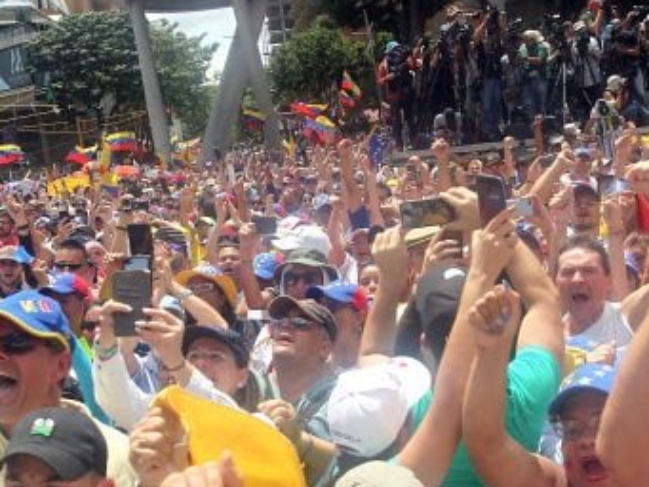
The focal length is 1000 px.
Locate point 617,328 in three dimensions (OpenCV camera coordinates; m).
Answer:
(1.20, 0.35, 4.14)

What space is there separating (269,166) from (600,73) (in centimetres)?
612

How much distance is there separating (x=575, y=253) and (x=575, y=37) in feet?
48.7

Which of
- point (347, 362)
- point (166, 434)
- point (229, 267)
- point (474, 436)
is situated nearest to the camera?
point (166, 434)

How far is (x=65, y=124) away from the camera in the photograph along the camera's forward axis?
46568mm

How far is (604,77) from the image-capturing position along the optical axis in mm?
18354

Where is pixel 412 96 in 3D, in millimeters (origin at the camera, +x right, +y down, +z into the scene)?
(1772, -2989, 20817)

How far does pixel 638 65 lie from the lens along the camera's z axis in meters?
18.3

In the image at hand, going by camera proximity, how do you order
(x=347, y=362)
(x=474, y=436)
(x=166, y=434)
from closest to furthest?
(x=166, y=434) → (x=474, y=436) → (x=347, y=362)

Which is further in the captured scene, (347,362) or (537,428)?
(347,362)

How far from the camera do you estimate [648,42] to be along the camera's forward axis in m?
18.3

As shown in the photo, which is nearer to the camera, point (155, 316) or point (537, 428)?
point (537, 428)

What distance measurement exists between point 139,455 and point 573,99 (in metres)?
17.6

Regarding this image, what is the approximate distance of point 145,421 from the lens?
6.56ft

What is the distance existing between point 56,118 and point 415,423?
153 ft

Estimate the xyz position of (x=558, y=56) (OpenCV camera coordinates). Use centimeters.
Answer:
(422, -337, 1862)

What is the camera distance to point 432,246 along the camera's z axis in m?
3.66

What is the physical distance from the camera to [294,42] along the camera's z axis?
34867mm

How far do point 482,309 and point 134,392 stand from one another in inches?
61.8

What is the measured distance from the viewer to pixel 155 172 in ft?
72.6

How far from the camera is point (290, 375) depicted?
3.82 metres

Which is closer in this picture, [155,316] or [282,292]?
[155,316]

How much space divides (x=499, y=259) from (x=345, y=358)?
1762 mm
